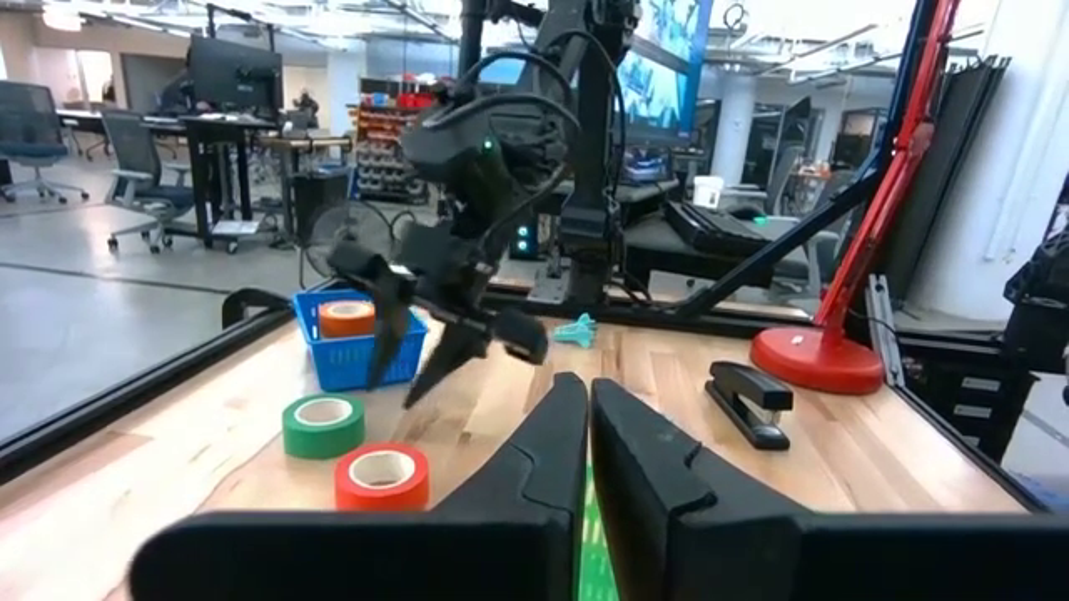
Operator: Does a push to the right in the image carry the orange tape roll at (379,474) toward or away from the stapler at (752,394)?
Robot: toward
Operator: Which side should I shove the green tape roll at (324,416) from, right or left, so it slides out of the frame across the more distant side edge?
Robot: left
Operator: Poking the orange tape roll at (379,474) so it drifts toward the stapler at (752,394): right or left side, as the camera sees it?
Robot: left
Operator: If I poke the blue basket at (343,353) on its left side, will it slide toward the centre of the photo?
Robot: yes
Operator: Mirror this picture across its vertical midline: is the green tape roll at (324,416) now right or left of centre?
Robot: right
